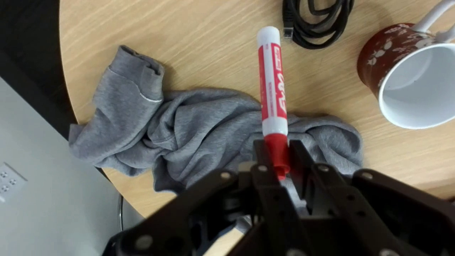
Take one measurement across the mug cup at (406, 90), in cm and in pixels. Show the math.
Real size ≈ 12.4 cm
Edges: (406, 23), (406, 127)
Apparent size = 127 − 23 = 104 px
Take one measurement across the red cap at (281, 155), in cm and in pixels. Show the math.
Real size ≈ 2.6 cm
Edges: (274, 133), (287, 173)
Apparent size = √((287 − 274)² + (173 − 133)²) = 42 px
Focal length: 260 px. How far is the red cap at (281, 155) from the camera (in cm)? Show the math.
Distance from the camera = focal length × real size / apparent size = 260 × 2.6 / 42 = 16.1 cm
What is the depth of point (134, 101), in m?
0.40
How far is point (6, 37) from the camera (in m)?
1.19
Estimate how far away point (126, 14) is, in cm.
35.4
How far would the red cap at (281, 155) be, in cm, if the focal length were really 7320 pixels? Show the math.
Distance from the camera = focal length × real size / apparent size = 7320 × 2.6 / 42 = 453.1 cm
